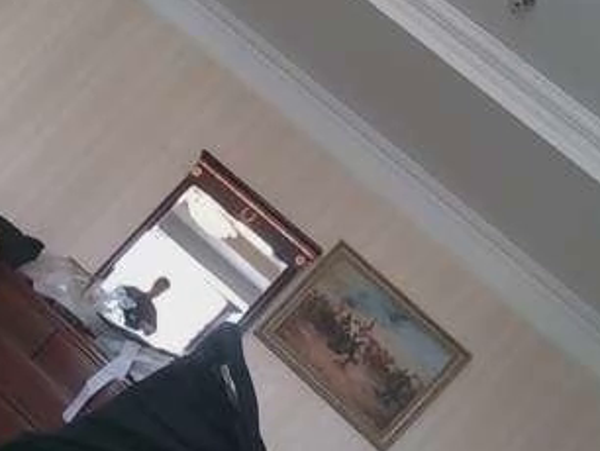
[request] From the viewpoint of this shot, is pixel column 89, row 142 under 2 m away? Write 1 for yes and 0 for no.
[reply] 0
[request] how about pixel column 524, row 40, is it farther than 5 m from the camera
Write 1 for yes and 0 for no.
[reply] 0
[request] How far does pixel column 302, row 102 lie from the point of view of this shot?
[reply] About 3.93 m
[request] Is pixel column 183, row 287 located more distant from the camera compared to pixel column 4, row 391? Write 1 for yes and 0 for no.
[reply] 1
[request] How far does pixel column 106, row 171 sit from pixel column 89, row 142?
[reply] About 0.18 m
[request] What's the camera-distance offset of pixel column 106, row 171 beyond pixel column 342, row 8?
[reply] About 0.62 m
